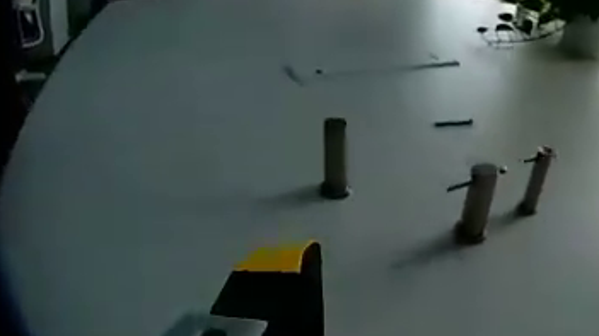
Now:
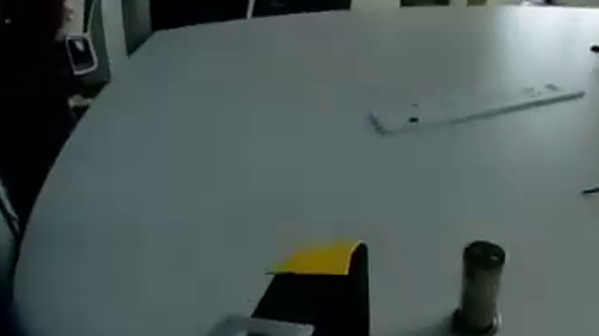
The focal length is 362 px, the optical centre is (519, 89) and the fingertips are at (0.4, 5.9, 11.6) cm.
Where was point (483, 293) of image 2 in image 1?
[341, 173]
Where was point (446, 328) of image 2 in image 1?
[317, 193]
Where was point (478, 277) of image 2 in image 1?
[334, 151]
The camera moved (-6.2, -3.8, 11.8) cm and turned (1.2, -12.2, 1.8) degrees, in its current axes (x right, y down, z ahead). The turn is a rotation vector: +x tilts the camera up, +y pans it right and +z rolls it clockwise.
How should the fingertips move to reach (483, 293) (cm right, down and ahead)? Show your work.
Same point in image 1: (341, 173)
Lens distortion: too large to triangulate
Estimated depth ≈ 14.6 cm
Right of the camera ≈ -1.6 cm
Down from the camera ≈ 9.3 cm
Offset = (right, down, depth) - fingertips = (-1.6, 9.3, 14.6) - (0.4, 5.9, 11.6) = (-2.0, 3.4, 3.0) cm
Between the fingers? no
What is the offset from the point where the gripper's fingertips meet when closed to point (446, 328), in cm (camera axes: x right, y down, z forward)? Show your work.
Same point in image 1: (317, 193)
Lens distortion: too large to triangulate
Estimated depth ≈ 16.5 cm
Right of the camera ≈ -4.0 cm
Down from the camera ≈ 13.2 cm
Offset = (right, down, depth) - fingertips = (-4.0, 13.2, 16.5) - (0.4, 5.9, 11.6) = (-4.4, 7.3, 4.9) cm
Between the fingers? no
